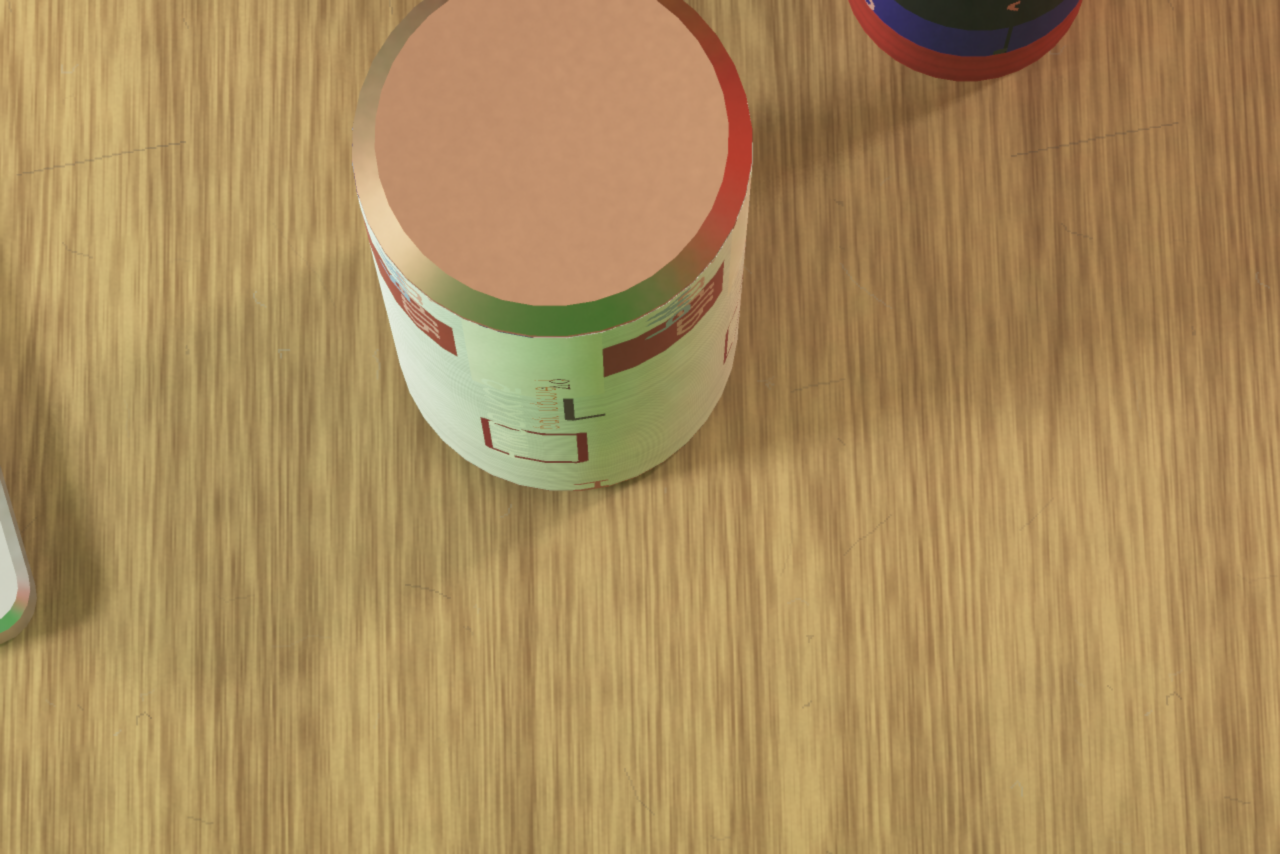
Query: Guess how far the can near (558,227) is from the lens. In millimetres, please.
Result: 617 mm.
Query: Tell me if the spot at pixel (441,310) is nearer to the camera than 300 mm.
Result: No.
Query: What's the distance from my viewpoint to the spot at pixel (138,483) in millimetres?
Result: 732 mm.
Query: How far away from the viewer does the spot at pixel (567,399) sit in millimetres?
Result: 657 mm.
